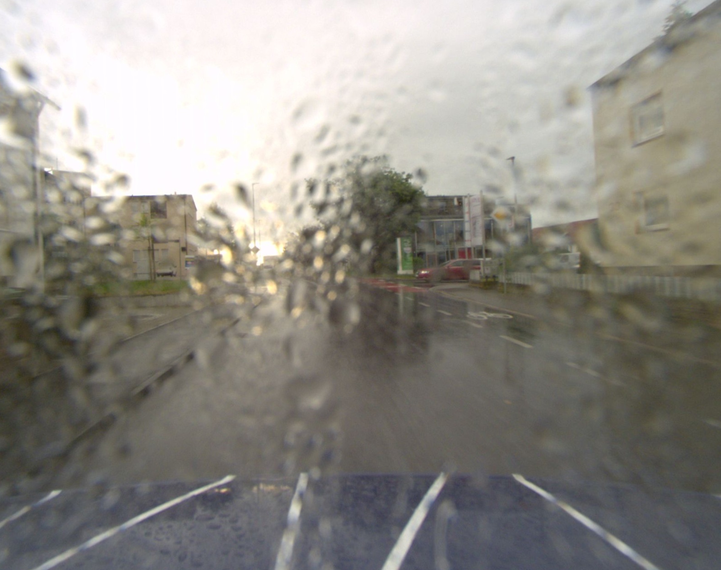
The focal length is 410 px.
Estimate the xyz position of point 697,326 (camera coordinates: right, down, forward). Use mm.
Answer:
(5703, 697, 8117)

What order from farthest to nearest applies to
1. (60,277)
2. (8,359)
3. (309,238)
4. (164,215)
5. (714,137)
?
1. (309,238)
2. (164,215)
3. (60,277)
4. (714,137)
5. (8,359)

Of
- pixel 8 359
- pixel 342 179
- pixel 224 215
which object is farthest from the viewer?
pixel 342 179

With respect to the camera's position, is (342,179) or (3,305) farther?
(342,179)

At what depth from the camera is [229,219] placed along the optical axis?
29.6 m

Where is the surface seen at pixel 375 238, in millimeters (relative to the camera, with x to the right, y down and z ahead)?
(935, -3956, 34775)

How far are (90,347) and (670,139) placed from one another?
52.8ft

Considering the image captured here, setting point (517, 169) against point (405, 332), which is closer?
point (405, 332)

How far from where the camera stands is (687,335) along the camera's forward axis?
783 centimetres

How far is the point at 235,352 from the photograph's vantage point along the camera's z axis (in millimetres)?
7559

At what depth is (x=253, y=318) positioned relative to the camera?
12006 millimetres

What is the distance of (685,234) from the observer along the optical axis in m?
13.1

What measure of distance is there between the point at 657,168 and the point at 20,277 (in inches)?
785

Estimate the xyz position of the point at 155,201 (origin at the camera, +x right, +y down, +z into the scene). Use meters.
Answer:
(-28.72, -11.56, 53.33)

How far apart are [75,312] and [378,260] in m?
31.5

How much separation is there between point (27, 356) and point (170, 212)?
55.2 m

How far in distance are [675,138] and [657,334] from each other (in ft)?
26.1

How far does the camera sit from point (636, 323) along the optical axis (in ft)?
29.9

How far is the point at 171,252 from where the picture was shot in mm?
54055

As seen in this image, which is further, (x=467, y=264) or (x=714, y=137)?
(x=467, y=264)

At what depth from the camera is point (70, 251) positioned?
14.3 meters

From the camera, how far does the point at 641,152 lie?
1436 cm

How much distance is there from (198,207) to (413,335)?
65.9 m
